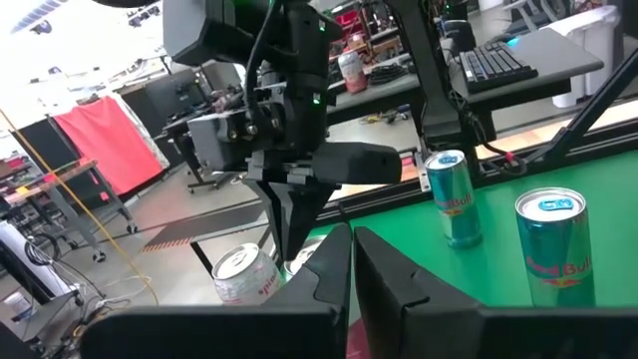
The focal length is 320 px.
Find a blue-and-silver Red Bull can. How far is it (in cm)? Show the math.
Location: (446, 165)
Endpoints: (442, 152), (468, 246)
Size in the image = sqrt((468 - 442)**2 + (246 - 152)**2) = 98 px
Actual size ~ 14.0 cm
Distance from the camera = focal length * actual size / size in the image = 320 * 14.0 / 98 = 45.7 cm
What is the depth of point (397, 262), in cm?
7.6
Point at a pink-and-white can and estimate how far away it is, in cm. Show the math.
Location: (246, 275)
Endpoints: (217, 293), (272, 261)
Size in the image = sqrt((272 - 217)**2 + (293 - 261)**2) = 64 px
Actual size ~ 6.2 cm
Distance from the camera = focal length * actual size / size in the image = 320 * 6.2 / 64 = 31.0 cm
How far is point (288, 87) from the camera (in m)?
0.246
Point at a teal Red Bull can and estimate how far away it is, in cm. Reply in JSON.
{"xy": [552, 218], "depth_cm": 26.8}
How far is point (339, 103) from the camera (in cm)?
98.4
